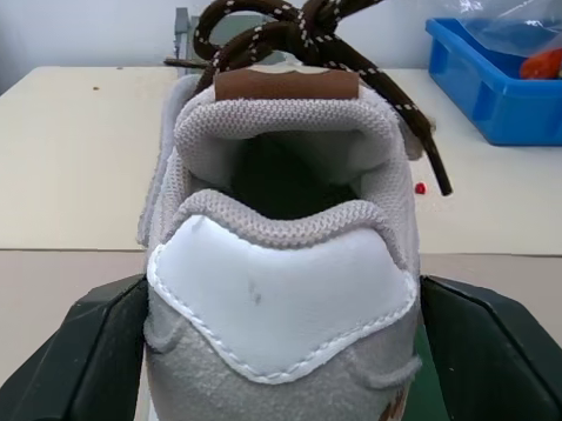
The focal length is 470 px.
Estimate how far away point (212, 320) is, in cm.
8.3
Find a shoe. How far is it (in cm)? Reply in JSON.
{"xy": [278, 232], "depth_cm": 7.8}
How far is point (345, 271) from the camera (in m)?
0.079
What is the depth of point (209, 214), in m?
0.082
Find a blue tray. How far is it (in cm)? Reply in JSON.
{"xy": [513, 109], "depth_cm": 38.9}
